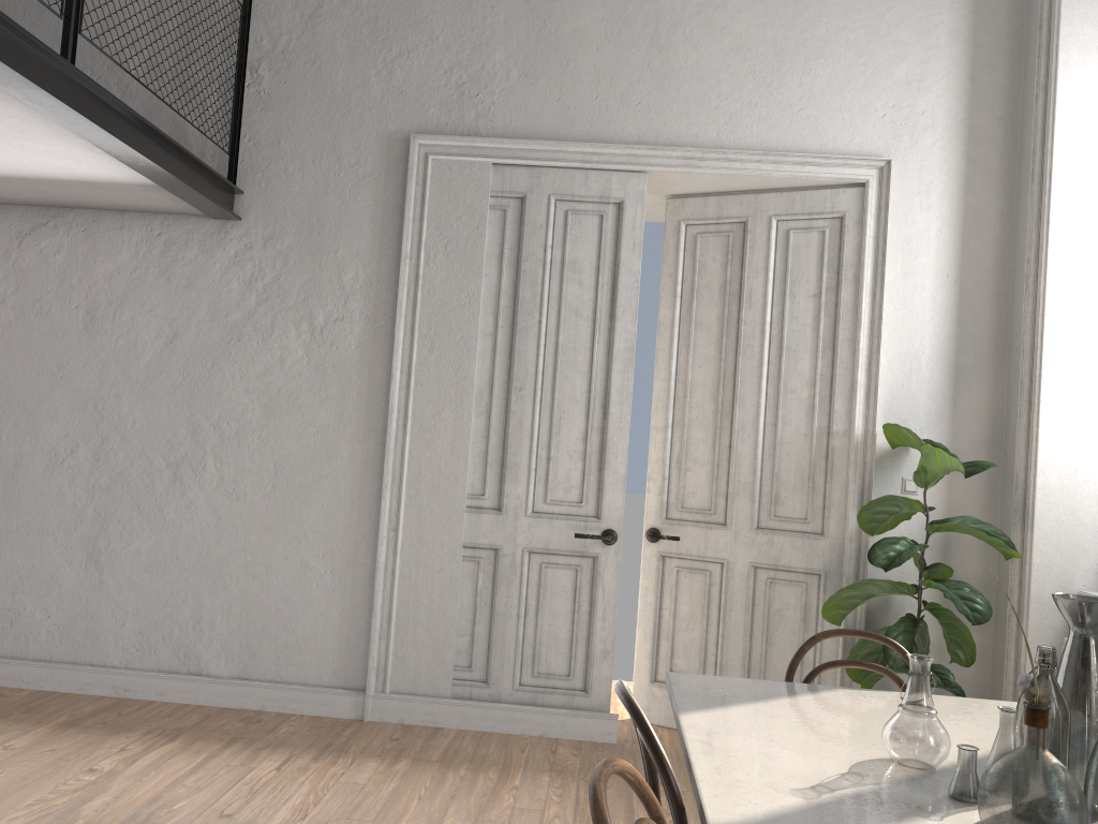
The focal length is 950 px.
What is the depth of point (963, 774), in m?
1.724
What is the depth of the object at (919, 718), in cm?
194.6
